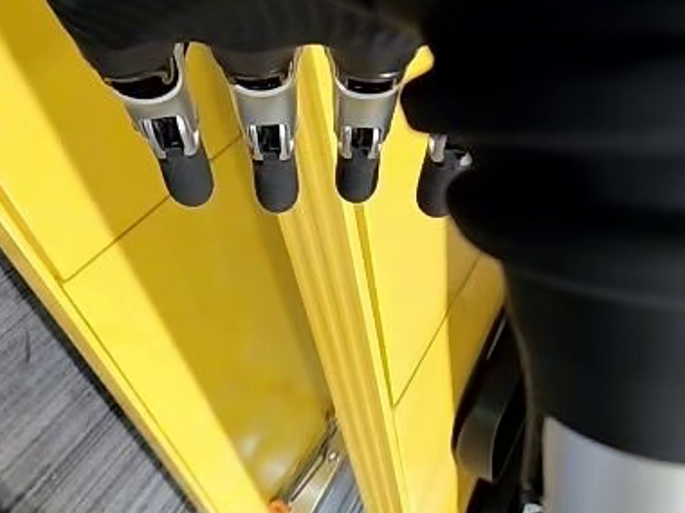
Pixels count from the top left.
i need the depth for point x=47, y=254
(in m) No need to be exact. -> Estimated at 0.49m.
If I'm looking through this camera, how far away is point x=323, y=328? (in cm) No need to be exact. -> Close to 34cm.
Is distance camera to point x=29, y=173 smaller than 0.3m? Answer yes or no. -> No
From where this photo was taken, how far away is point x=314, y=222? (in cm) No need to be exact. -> 28cm.
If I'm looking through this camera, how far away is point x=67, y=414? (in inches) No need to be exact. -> About 29in.
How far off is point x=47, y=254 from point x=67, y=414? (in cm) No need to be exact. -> Around 34cm, point to point.
